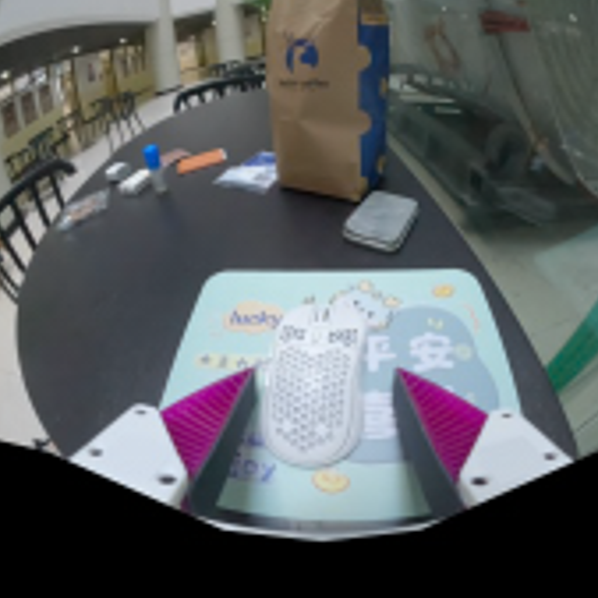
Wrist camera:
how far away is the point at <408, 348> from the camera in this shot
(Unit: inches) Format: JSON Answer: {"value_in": 8.9}
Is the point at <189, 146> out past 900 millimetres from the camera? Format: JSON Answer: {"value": false}
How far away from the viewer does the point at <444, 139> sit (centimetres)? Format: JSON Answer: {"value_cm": 154.3}
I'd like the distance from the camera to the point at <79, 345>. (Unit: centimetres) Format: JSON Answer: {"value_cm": 25.5}
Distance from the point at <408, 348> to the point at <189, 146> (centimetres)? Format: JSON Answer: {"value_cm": 65.4}
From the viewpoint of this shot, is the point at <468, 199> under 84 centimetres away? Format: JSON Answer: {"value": false}
